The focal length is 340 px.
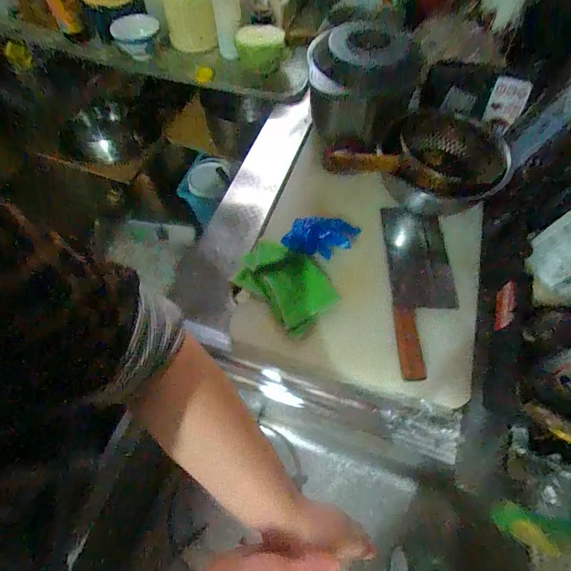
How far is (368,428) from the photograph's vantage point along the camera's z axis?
0.494 m

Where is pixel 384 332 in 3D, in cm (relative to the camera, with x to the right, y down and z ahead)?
(15.1, 7.2, 52.0)

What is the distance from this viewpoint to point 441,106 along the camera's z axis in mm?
679

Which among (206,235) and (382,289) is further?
(206,235)

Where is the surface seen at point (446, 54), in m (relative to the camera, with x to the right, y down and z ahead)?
(0.279, -0.398, 0.586)

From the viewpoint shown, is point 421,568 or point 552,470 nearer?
point 552,470

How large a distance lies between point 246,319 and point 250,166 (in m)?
0.831

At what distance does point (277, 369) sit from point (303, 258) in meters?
0.182

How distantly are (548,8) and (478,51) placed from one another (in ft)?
0.334

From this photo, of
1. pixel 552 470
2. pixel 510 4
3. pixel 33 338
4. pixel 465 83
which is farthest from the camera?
pixel 465 83

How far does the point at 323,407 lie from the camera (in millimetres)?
503

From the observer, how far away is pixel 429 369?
498mm

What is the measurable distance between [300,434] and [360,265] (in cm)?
34.2

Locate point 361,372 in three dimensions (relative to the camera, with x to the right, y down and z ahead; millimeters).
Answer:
(113, 129, 506)

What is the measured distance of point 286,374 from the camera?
1.676 feet

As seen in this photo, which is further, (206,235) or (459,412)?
(206,235)

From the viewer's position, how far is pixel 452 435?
47.2cm

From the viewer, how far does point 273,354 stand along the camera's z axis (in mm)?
522

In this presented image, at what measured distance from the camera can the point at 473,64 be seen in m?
0.610

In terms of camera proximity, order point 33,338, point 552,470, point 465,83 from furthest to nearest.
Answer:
point 465,83
point 552,470
point 33,338

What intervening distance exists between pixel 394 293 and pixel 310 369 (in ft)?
0.587

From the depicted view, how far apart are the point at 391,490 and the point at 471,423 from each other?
24.5cm

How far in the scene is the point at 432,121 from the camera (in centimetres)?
70.5
